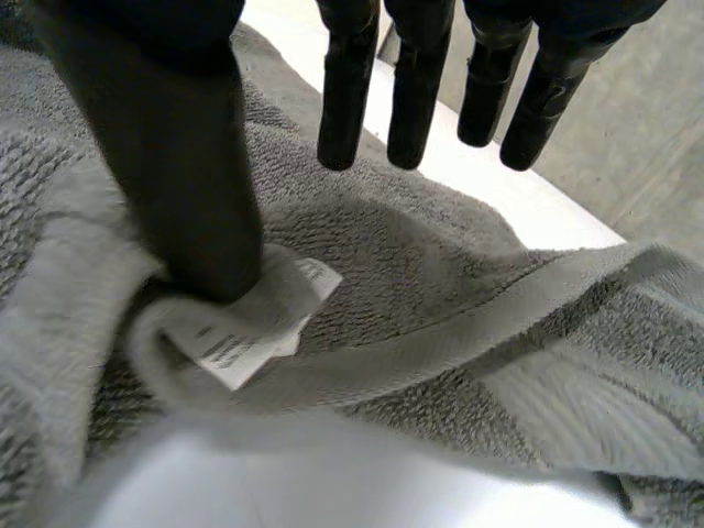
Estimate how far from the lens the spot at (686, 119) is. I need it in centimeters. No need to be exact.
Looks like 48 centimeters.
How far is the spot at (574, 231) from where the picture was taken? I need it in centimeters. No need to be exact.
47 centimeters from the camera.
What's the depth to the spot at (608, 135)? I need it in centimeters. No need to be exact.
About 54 centimeters.
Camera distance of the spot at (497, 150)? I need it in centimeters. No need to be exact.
Looks like 62 centimeters.
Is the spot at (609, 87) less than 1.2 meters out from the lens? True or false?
True
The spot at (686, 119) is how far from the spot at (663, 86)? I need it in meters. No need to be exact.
Approximately 0.05 meters.
